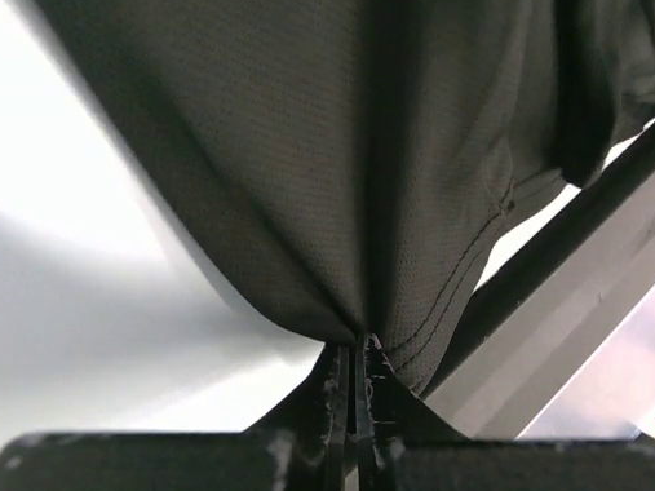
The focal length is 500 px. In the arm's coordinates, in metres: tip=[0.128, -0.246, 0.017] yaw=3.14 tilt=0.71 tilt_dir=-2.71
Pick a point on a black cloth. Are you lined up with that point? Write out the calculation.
Black cloth: at (346, 132)
Going straight down, the gripper lands at: (330, 326)
Gap right in the picture ≈ 0.010 m
Gap up in the picture ≈ 0.057 m
Picture right, in the arm's axes = (cos(yaw), sin(yaw)) = (cos(3.14), sin(3.14)) = (-1.000, 0.002)
Picture up, in the arm's axes = (-sin(yaw), cos(yaw)) = (-0.002, -1.000)
Move = gap right × picture right + gap up × picture up = 0.010 × (-1.000, 0.002) + 0.057 × (-0.002, -1.000) = (-0.010, -0.057) m
Target = tip + move = (0.128, -0.246) + (-0.010, -0.057) = (0.118, -0.303) m
Length of the move = √((-0.010)² + (-0.057)²) = 0.058 m
Lined up (within 0.02 m)? 0.058 ≥ 0.02, so no
